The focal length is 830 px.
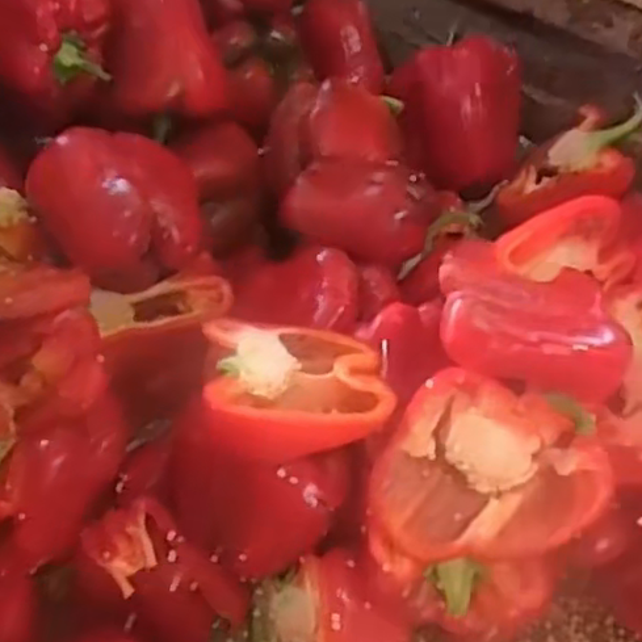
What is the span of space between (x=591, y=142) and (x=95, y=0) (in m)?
0.388

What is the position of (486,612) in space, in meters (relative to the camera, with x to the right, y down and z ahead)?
(0.089, 0.157, 0.443)

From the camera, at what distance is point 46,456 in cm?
49.1

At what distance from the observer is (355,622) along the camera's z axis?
18.25 inches

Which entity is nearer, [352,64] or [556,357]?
[556,357]

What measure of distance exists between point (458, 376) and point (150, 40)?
317mm

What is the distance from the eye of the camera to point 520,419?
1.366 feet

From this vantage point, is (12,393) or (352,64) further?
(352,64)

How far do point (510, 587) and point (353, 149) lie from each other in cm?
31.9

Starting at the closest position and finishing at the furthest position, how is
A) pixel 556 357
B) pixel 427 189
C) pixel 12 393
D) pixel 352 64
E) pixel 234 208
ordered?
pixel 556 357, pixel 12 393, pixel 427 189, pixel 234 208, pixel 352 64

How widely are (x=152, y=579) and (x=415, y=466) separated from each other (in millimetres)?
182

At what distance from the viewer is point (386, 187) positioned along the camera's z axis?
21.48 inches

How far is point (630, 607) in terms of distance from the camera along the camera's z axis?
1.754 feet

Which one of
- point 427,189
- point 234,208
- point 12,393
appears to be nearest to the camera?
point 12,393

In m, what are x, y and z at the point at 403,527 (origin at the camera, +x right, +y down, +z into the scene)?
(0.045, 0.111, 0.444)

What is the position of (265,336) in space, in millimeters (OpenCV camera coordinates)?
(-31, 9, 462)

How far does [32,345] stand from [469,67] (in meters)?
0.411

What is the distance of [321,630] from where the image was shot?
466 millimetres

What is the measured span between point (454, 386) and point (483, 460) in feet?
0.133

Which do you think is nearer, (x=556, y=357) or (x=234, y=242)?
(x=556, y=357)

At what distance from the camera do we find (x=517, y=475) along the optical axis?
16.68 inches

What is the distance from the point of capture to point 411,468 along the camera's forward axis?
45.2cm

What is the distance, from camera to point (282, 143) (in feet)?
2.020
